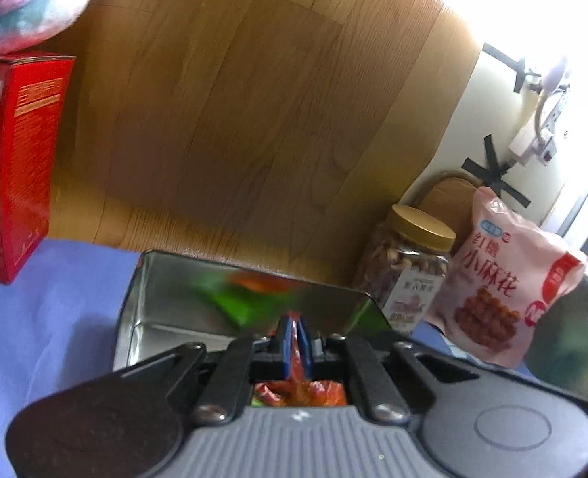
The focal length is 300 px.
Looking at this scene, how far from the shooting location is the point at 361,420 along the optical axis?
0.053 metres

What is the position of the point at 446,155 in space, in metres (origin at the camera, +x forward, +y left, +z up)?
(0.362, -0.207, 0.116)

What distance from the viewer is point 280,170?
325 mm

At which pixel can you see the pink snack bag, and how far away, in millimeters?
(514, 281), 346 millimeters

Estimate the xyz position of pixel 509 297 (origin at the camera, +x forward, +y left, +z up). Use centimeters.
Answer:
(35.0, -31.3, -8.2)

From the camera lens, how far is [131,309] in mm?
161

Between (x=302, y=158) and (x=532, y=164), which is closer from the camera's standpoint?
(x=302, y=158)

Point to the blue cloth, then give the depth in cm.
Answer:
(46, 297), 19.6 cm

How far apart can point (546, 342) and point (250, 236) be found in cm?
62.8

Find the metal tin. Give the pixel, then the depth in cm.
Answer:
(159, 294), 22.0 cm

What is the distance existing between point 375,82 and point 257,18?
13.8 cm

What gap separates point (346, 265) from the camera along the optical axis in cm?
41.8

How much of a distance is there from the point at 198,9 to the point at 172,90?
8.6 centimetres

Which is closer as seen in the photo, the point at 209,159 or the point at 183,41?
the point at 183,41

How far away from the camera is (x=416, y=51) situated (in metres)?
0.261

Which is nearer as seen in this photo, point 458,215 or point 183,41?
point 183,41

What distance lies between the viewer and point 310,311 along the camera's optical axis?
0.271 meters

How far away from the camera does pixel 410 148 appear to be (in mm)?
332

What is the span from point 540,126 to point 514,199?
0.531 ft

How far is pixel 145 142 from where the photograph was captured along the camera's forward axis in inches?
10.82

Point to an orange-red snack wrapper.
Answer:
(298,390)
